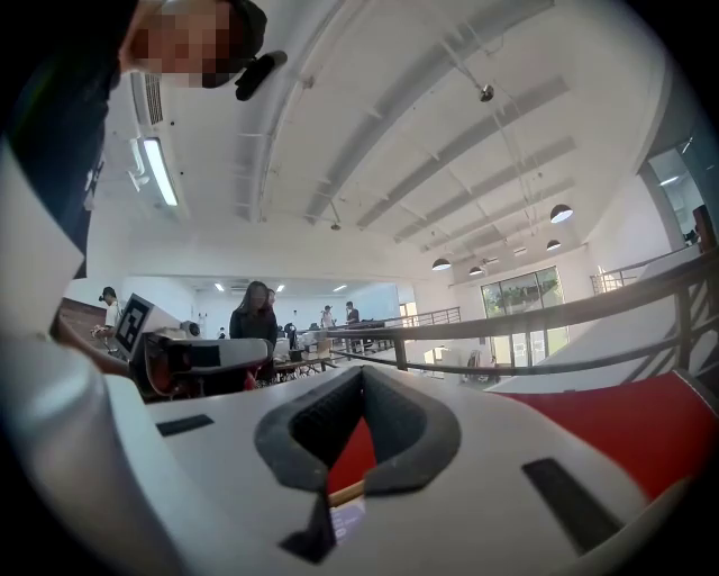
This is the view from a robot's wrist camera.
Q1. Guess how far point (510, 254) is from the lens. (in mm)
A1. Depth: 5157 mm.

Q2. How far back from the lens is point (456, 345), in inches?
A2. Close to 249.7 in.

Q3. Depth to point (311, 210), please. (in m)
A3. About 3.913 m.

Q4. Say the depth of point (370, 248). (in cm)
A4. 525.3 cm.

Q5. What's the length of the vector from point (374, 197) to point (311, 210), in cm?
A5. Approximately 158.5 cm.

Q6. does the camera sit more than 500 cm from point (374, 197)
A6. no

